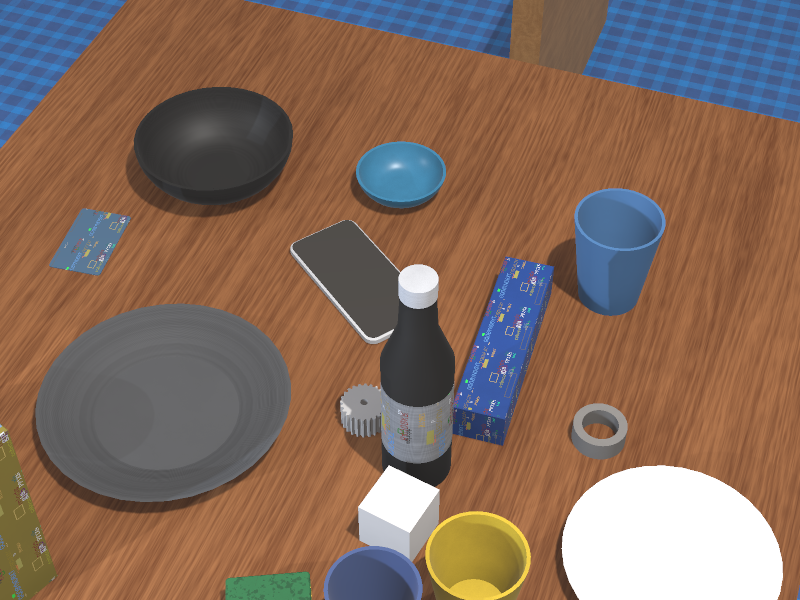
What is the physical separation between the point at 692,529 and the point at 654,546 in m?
0.04

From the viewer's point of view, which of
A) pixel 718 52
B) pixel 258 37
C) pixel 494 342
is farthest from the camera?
pixel 718 52

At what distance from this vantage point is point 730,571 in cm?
113.3

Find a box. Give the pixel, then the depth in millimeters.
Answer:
[502, 351], 1249 millimeters

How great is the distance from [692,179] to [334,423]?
0.49 m

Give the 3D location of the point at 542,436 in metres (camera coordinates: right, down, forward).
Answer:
(0.126, 0.120, 1.232)

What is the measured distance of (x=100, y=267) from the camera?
4.509 ft

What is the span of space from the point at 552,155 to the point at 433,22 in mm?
1477

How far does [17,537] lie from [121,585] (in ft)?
0.34

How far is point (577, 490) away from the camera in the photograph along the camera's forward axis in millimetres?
1193

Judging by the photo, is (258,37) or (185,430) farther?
(258,37)

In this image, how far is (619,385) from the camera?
127.2 cm

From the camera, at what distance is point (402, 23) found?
9.509 ft

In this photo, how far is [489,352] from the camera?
1248 mm

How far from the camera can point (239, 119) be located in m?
1.49

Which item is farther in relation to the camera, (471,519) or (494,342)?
(494,342)

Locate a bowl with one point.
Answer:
(401,174)

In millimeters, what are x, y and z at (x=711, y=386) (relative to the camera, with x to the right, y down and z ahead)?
(284, 79, 1271)

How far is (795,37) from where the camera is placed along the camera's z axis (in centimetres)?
286.3
